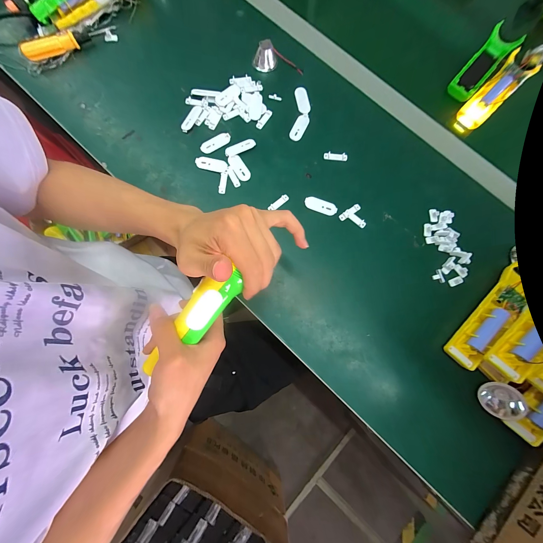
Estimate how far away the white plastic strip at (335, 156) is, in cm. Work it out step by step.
Endpoints: (323, 155), (347, 157)
Actual size: about 4.0 cm
Size in the image = sqrt((347 - 323)^2 + (157 - 155)^2) = 24 px
Focal length: about 230 px
Depth = focal length * actual size / size in the image = 230 * 4.0 / 24 = 38.3 cm
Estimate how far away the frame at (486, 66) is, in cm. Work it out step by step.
Endpoints: (505, 20), (447, 92)
Actual size: about 16.3 cm
Size in the image = sqrt((505 - 447)^2 + (92 - 20)^2) = 92 px
Depth = focal length * actual size / size in the image = 230 * 16.3 / 92 = 40.8 cm
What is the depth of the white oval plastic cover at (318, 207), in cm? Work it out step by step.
Endpoints: (304, 200), (337, 211)
Actual size: about 5.3 cm
Size in the image = sqrt((337 - 304)^2 + (211 - 200)^2) = 35 px
Depth = focal length * actual size / size in the image = 230 * 5.3 / 35 = 34.8 cm
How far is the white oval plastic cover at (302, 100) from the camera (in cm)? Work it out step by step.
Endpoints: (299, 86), (306, 114)
Actual size: about 4.7 cm
Size in the image = sqrt((306 - 299)^2 + (114 - 86)^2) = 29 px
Depth = focal length * actual size / size in the image = 230 * 4.7 / 29 = 37.3 cm
